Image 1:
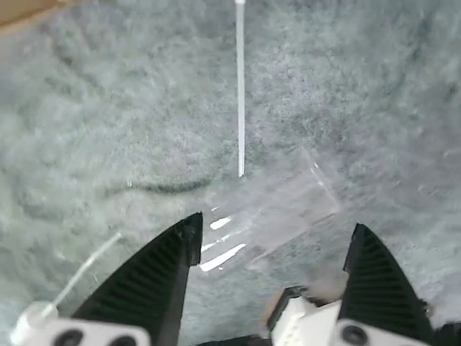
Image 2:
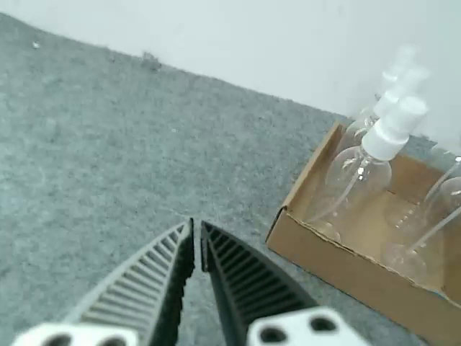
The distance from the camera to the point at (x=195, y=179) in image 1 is 7.9 inches.
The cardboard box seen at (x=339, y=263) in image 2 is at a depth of 10.0 inches.
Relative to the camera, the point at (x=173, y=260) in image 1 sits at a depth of 4.2 inches.
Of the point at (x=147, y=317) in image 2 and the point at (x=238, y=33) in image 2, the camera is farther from the point at (x=238, y=33) in image 2.
